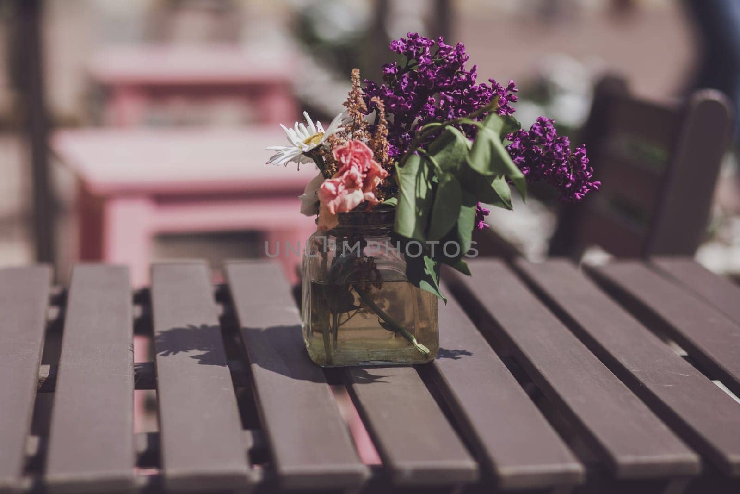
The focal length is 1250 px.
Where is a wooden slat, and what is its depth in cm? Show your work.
Position in the image: (576, 378)
Opposite edges: (471, 263), (671, 474)
Apparent size = √((671 - 471)² + (474 - 263)²) = 291 px
True size ≈ 19.6 cm
Distance from the camera = focal length × true size / apparent size = 1250 × 19.6 / 291 = 84.2 cm
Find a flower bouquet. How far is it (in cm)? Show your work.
Position in the image: (410, 198)
Opposite edges: (315, 361), (475, 68)
Apparent size = √((475 - 315)² + (361 - 68)²) = 334 px
True size ≈ 21.4 cm
Distance from the camera = focal length × true size / apparent size = 1250 × 21.4 / 334 = 80.1 cm
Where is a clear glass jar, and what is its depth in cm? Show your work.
Position in the image: (364, 297)
Opposite edges: (339, 215), (392, 362)
Apparent size = √((392 - 339)² + (362 - 215)²) = 156 px
True size ≈ 10.3 cm
Distance from the camera = focal length × true size / apparent size = 1250 × 10.3 / 156 = 82.5 cm
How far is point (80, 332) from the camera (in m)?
0.904
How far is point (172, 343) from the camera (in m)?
0.888
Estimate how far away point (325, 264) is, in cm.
81.7
